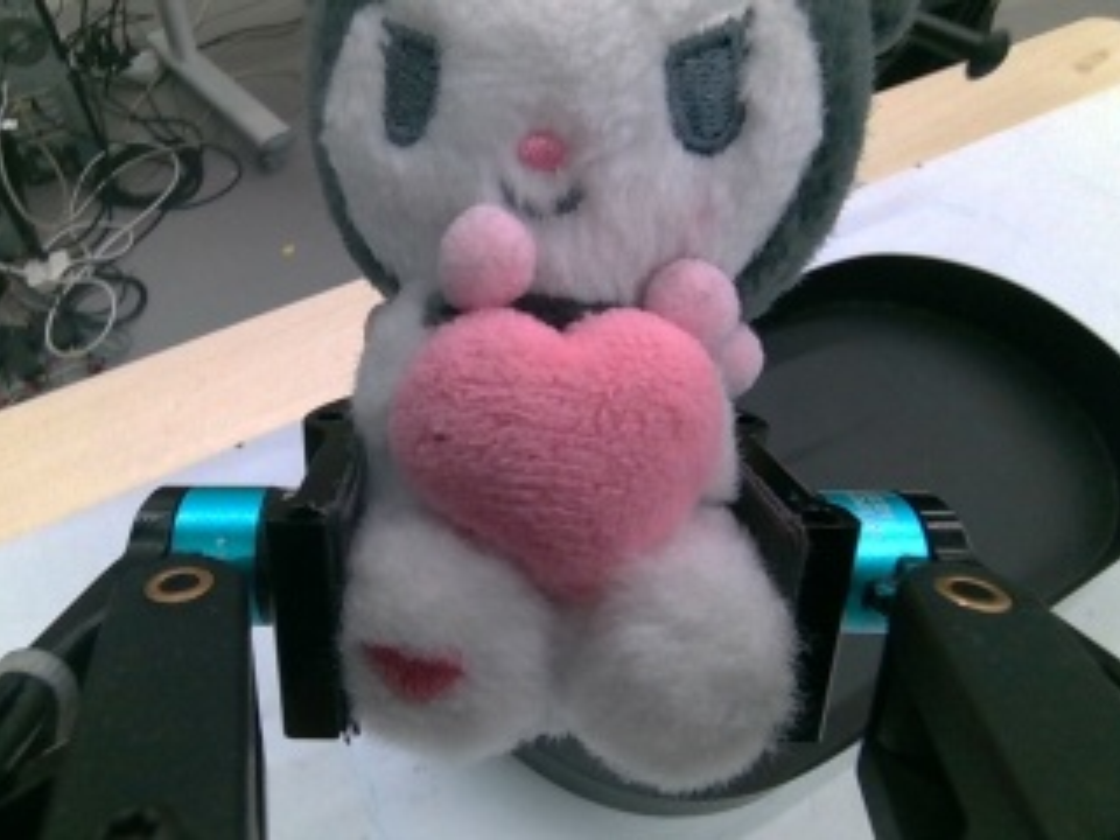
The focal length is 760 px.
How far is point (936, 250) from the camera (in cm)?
38.5
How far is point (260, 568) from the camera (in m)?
0.080
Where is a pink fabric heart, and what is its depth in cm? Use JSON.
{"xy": [554, 428], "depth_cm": 5.5}
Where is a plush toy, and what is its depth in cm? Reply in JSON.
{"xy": [586, 152], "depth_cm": 6.1}
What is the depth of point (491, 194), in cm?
6.3
